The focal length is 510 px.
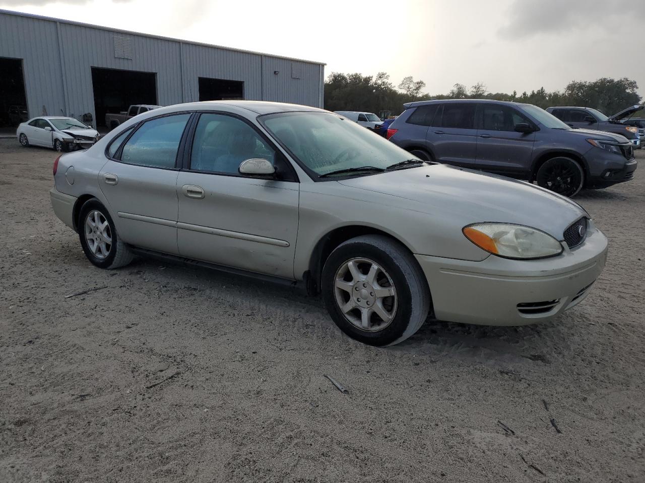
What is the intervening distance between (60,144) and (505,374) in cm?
1880

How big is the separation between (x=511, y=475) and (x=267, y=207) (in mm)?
2284

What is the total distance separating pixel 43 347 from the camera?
3354 mm

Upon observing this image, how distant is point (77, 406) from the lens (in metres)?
2.70

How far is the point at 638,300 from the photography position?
13.8ft

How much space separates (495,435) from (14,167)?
48.1ft

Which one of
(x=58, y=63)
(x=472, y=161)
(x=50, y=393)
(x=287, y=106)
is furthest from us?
(x=58, y=63)

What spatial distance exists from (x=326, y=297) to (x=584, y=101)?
61248mm

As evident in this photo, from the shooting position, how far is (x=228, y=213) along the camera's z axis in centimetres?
388

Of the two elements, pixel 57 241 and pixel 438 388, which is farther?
pixel 57 241

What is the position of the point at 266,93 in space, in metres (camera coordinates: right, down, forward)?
(-3.88, -10.33, 35.59)

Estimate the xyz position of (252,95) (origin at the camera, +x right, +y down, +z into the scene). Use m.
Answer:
(-4.70, -9.85, 34.41)

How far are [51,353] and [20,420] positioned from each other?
0.76m

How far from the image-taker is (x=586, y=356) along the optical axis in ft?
10.7

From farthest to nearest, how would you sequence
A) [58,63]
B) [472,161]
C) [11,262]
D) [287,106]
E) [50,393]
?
[58,63], [472,161], [11,262], [287,106], [50,393]

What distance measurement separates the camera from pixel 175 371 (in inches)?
121

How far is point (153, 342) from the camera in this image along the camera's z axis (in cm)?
344

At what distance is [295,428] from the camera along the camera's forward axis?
252 centimetres

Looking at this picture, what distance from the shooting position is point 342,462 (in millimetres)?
2281

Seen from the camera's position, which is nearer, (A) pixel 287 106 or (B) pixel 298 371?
(B) pixel 298 371

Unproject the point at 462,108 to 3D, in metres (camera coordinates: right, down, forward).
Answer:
(2.71, -2.56, 9.88)

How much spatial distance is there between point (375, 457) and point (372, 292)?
1.16 m

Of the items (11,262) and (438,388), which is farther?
(11,262)
